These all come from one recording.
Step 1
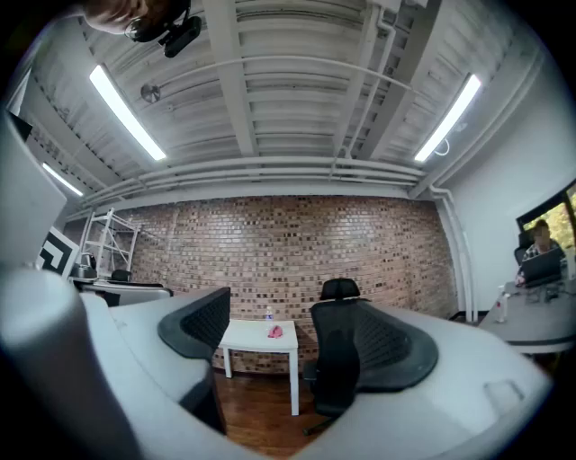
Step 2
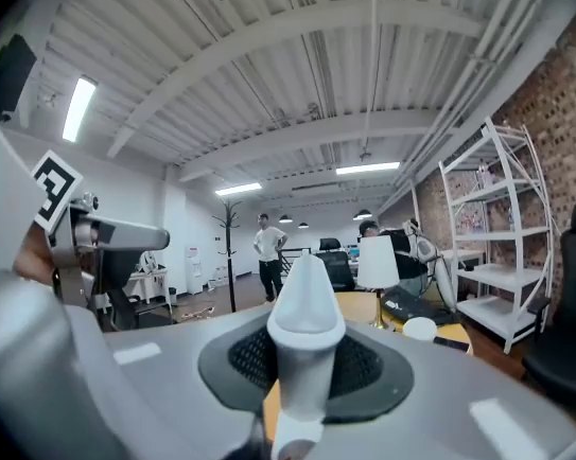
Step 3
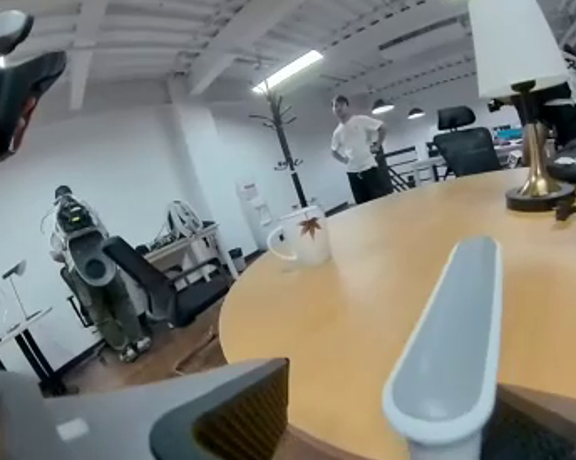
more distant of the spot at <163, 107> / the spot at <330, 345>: The spot at <163, 107>.
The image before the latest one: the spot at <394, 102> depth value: 155 cm.
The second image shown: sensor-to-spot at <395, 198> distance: 427 cm.
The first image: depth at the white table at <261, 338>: 94 cm.
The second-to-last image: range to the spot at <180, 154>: 280 cm.
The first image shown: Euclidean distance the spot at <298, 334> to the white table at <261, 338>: 44 cm.
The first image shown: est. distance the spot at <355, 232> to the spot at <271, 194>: 123 cm.
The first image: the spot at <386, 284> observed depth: 138 cm.
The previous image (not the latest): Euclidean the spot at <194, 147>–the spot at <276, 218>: 353 cm.
